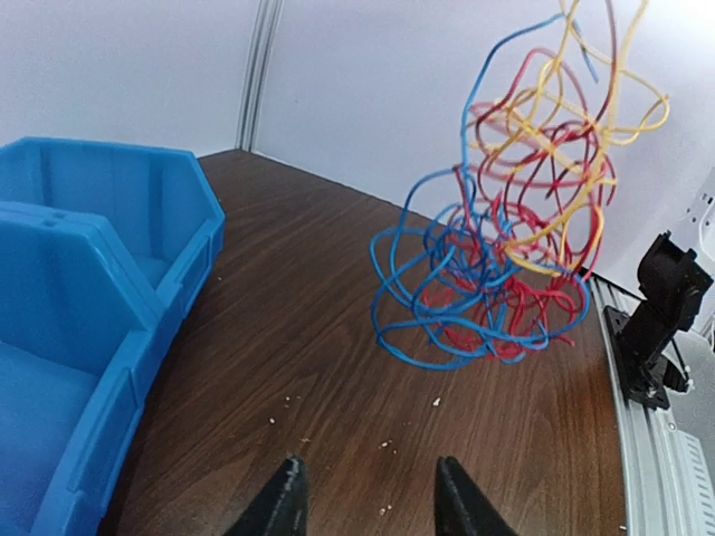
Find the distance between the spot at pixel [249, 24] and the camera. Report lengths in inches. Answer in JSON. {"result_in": 23.2}
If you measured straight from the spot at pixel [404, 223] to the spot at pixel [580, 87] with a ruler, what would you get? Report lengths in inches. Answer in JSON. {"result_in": 14.2}
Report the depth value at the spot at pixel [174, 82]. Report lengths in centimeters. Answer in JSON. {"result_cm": 51.3}
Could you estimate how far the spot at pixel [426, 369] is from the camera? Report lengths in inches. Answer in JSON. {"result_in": 12.0}
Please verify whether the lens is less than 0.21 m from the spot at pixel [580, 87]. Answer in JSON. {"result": false}
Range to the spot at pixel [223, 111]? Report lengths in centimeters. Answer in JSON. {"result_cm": 65.3}
